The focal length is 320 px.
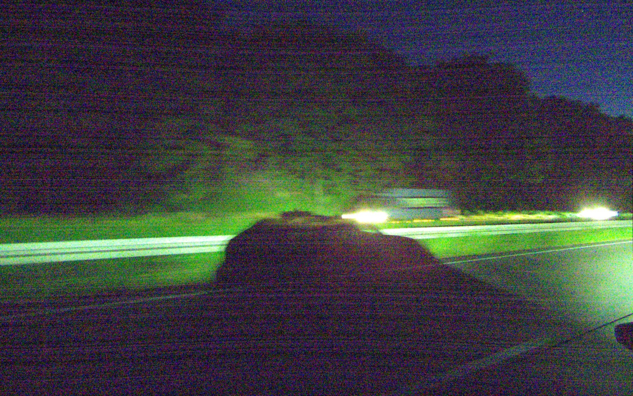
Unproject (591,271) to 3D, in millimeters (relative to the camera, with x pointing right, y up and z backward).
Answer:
(6045, -1518, -7201)

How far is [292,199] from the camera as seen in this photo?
100 feet

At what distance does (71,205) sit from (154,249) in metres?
21.7

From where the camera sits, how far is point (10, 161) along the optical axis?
69.2ft

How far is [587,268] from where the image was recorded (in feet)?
24.9

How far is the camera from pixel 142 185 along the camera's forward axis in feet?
85.0

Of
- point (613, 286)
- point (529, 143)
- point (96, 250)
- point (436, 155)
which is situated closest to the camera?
point (96, 250)

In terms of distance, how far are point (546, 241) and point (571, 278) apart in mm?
6276

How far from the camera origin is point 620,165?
44.7m

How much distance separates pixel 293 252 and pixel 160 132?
64.1 ft

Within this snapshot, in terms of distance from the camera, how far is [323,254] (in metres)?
7.67

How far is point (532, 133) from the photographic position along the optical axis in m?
36.1

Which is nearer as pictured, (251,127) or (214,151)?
(214,151)

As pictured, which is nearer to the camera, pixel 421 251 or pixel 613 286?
pixel 613 286

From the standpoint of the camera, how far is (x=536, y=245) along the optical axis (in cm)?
1113

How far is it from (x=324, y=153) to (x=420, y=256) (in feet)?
75.1

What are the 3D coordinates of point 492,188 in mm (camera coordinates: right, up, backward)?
(24298, 1630, -45371)

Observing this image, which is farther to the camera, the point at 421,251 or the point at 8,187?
the point at 8,187

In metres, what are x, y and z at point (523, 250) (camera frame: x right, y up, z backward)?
(6.48, -1.52, -10.26)

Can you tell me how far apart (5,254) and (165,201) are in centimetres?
2070

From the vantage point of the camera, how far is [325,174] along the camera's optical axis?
2807 cm

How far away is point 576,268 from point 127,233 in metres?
9.43

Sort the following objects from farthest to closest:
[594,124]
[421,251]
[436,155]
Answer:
[594,124] → [436,155] → [421,251]
